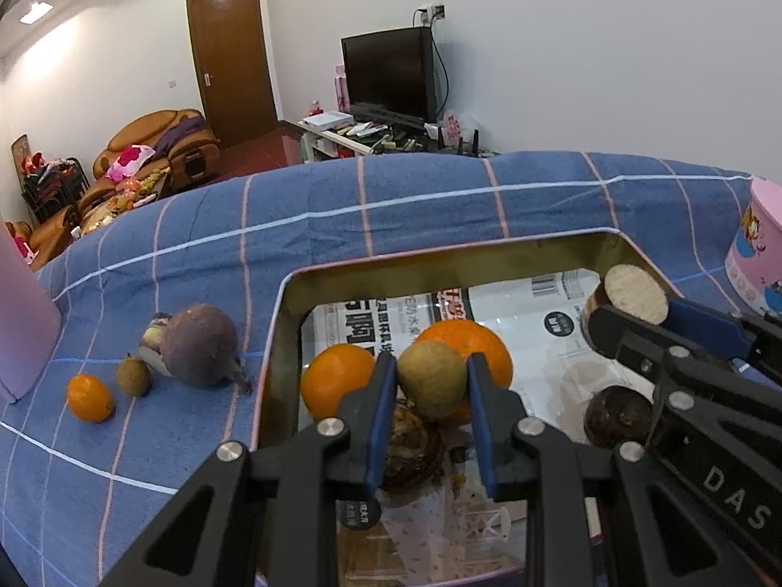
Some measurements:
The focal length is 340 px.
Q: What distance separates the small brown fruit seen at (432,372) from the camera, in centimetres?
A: Roughly 10.9 centimetres
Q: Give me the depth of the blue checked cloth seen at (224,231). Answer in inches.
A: Roughly 8.2 inches
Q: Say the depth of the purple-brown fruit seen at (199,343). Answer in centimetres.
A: Roughly 14.3 centimetres
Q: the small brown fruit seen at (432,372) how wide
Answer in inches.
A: Roughly 0.9 inches
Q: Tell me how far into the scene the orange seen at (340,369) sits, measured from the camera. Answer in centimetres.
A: Roughly 13.6 centimetres
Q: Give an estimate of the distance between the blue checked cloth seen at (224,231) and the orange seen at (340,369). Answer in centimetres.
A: Roughly 15.1 centimetres
